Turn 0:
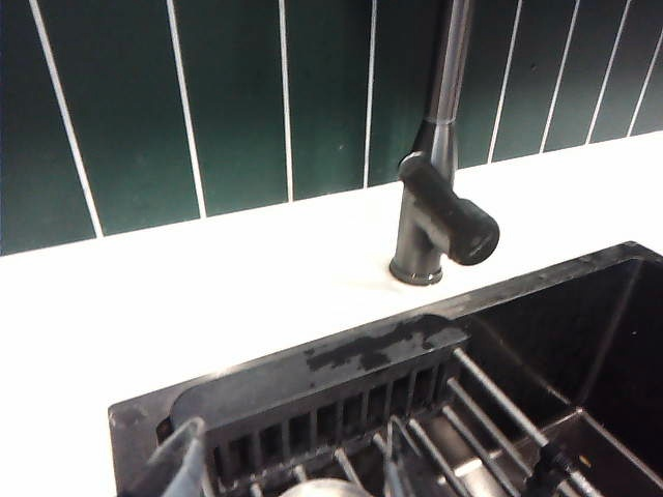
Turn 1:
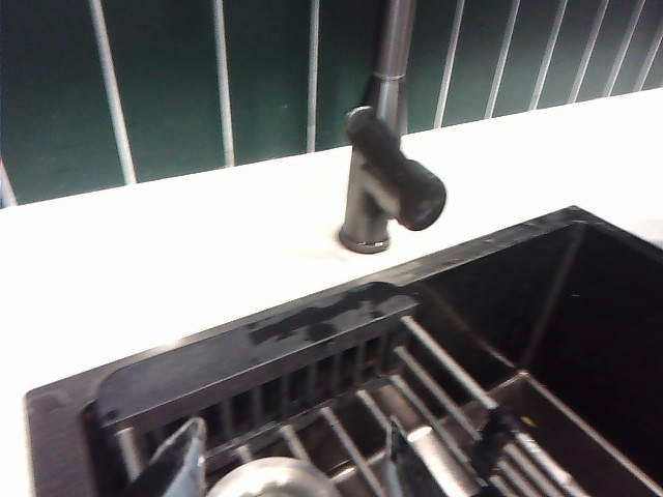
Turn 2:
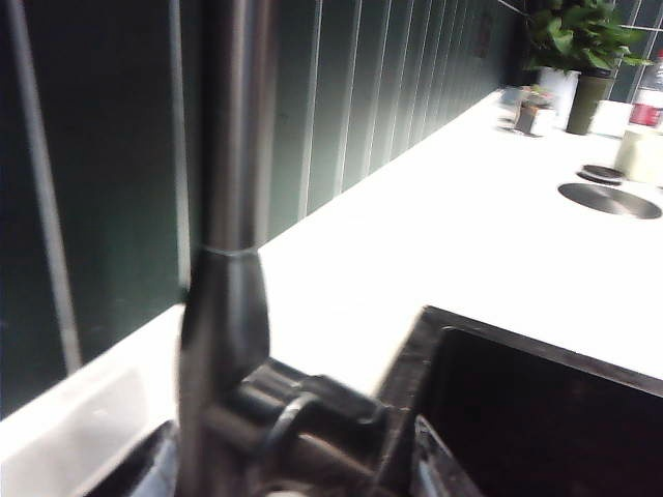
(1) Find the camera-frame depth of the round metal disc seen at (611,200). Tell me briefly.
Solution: 785 millimetres or so.
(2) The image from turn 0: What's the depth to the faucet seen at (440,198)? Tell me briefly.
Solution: Estimated at 346 millimetres.
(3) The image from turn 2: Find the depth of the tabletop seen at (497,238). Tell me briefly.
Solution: Estimated at 591 millimetres.
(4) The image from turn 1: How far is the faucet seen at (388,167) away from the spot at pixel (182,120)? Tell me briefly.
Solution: Roughly 166 millimetres in a straight line.
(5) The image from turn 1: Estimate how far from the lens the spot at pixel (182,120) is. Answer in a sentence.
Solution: It's 354 millimetres away.
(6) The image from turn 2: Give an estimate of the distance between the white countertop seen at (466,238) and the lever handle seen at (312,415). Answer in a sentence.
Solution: It comes to 444 millimetres.
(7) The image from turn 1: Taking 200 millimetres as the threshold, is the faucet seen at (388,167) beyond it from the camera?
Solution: yep
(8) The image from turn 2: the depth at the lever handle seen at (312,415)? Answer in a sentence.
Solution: The camera is 176 millimetres from the lever handle seen at (312,415).
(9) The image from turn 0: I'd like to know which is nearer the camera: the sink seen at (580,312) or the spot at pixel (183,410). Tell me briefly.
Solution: The spot at pixel (183,410), it seems.
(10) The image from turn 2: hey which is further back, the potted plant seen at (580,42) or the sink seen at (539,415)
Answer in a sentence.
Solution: The more distant is the potted plant.
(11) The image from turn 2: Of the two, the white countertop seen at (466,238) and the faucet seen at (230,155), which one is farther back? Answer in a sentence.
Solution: The white countertop sits farther back.
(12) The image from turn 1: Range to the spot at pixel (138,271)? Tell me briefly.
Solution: 362 millimetres from the camera.
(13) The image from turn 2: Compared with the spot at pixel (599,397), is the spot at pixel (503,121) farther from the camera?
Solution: yep
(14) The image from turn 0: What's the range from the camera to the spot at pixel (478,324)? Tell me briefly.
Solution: Somewhere near 391 millimetres.
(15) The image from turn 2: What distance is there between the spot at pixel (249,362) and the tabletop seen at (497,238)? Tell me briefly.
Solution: Around 467 millimetres, point to point.
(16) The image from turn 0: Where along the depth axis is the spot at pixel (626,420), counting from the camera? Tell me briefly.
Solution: Roughly 501 millimetres.
